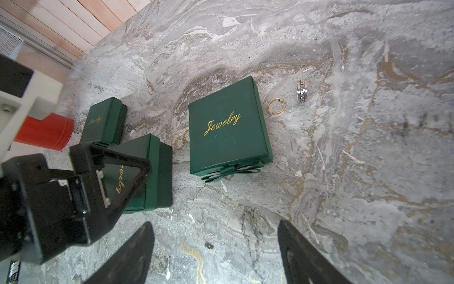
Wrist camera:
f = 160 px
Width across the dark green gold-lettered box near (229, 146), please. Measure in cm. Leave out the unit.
8.6

